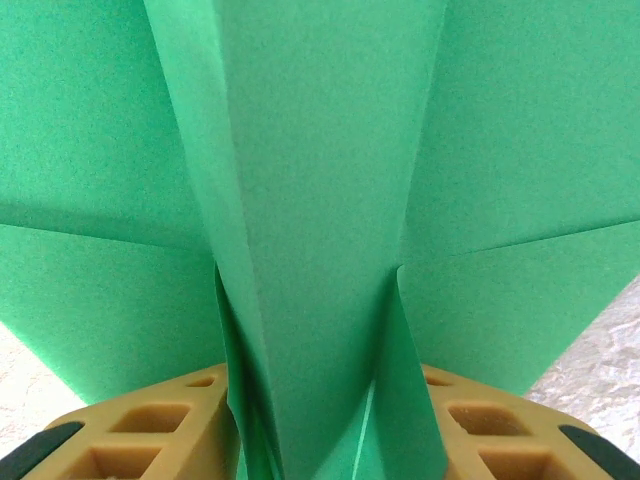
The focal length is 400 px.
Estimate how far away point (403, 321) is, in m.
0.076
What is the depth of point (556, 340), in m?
0.081
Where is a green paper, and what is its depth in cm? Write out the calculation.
Position in the image: (494, 314)
Opposite edges: (518, 245), (542, 373)
Apparent span = √((542 − 518)² + (373 − 245)²) = 130 px
Actual span ≈ 2.8 cm
Distance from the camera = focal length × actual span / apparent span = 400 × 2.8 / 130 = 8.6 cm
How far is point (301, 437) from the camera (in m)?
0.079
